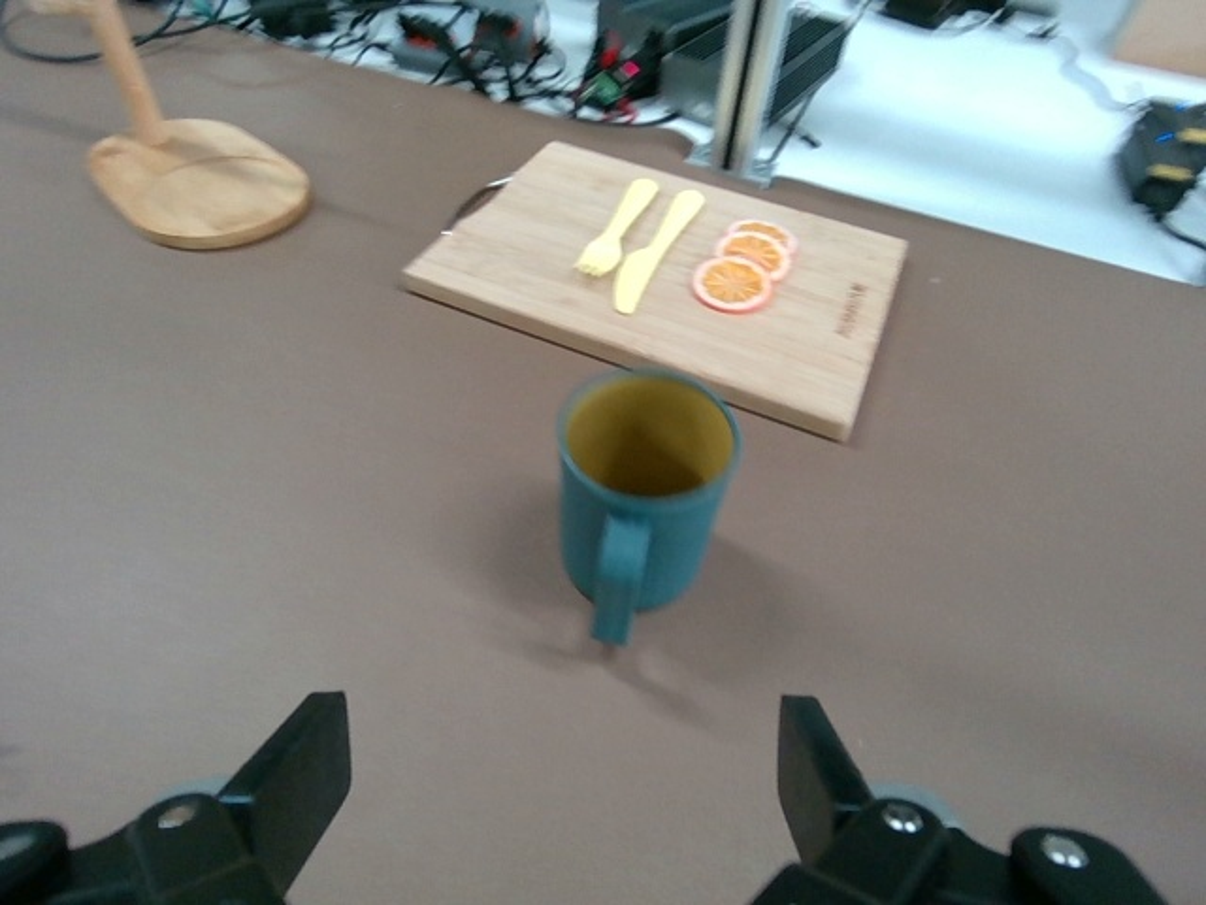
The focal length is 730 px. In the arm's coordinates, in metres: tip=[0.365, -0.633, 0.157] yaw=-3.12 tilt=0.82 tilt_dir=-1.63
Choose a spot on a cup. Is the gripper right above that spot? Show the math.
Cup: pixel (647, 438)
Spot straight below the gripper: (553, 898)
Error right in the picture ≈ 0.038 m
Error up in the picture ≈ 0.191 m
Picture right, in the arm's axes = (cos(yaw), sin(yaw)) = (cos(-3.12), sin(-3.12)) = (-1.000, -0.022)
Picture up, in the arm's axes = (-sin(yaw), cos(yaw)) = (0.022, -1.000)
Move = error right × picture right + error up × picture up = 0.038 × (-1.000, -0.022) + 0.191 × (0.022, -1.000) = (-0.034, -0.192) m
Goal = tip + move = (0.365, -0.633) + (-0.034, -0.192) = (0.331, -0.825) m
Length of the move = √((-0.034)² + (-0.192)²) = 0.195 m
Lined up (within 0.02 m)? 0.195 ≥ 0.02, so no
